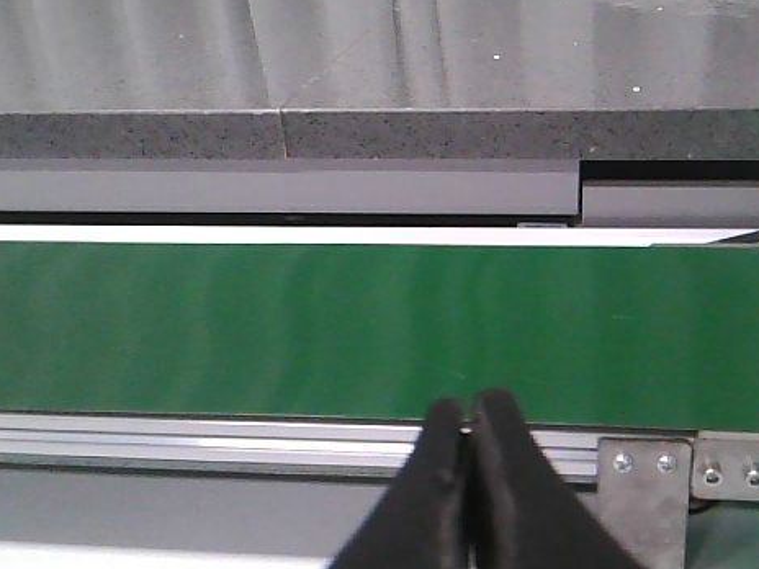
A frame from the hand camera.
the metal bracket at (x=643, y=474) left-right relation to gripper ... Right
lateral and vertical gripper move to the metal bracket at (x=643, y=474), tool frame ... Right by 2.5 in, down by 4.4 in
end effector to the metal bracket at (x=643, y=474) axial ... 5.6 in
